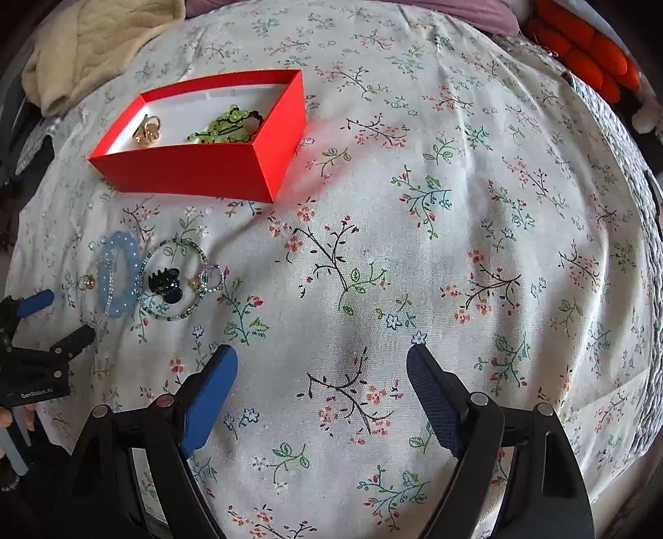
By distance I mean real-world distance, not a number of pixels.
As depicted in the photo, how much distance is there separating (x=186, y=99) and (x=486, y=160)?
0.965 feet

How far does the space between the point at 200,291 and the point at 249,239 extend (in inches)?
2.04

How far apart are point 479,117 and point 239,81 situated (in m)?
0.249

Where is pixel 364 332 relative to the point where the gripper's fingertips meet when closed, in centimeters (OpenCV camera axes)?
(2.3, -0.5, 2.2)

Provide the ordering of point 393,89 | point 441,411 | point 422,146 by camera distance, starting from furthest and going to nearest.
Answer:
point 393,89
point 422,146
point 441,411

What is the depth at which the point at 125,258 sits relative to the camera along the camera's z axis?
0.176 metres

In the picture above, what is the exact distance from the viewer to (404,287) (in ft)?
0.523

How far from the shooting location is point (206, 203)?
18.0 centimetres

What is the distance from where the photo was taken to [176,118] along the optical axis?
0.562 ft

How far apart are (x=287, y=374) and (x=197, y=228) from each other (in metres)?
0.126

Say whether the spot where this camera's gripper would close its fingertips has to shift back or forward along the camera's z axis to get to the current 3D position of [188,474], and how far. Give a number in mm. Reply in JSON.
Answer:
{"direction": "back", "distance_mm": 86}

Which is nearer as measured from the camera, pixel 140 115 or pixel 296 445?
pixel 296 445

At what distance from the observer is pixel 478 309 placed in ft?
0.489

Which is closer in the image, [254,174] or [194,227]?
[254,174]

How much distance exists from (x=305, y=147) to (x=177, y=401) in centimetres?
20.0

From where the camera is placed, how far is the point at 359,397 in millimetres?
140

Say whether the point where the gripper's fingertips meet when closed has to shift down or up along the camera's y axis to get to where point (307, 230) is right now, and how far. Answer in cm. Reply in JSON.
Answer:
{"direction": "up", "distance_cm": 7.0}

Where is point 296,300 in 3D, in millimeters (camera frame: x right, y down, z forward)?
(-18, 12, 159)

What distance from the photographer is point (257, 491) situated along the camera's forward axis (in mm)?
121

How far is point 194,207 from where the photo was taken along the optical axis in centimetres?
17.9

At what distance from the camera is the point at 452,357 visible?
0.143 m

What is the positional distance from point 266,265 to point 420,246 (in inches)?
4.13

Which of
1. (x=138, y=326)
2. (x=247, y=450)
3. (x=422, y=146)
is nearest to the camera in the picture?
(x=247, y=450)

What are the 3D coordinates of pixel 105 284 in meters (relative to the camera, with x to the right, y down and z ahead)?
(-0.202, 0.004, 0.170)

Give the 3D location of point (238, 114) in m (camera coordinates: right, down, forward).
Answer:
(-0.065, -0.125, 0.155)

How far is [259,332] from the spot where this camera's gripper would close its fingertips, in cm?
4.9

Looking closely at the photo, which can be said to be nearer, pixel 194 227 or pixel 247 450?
pixel 247 450
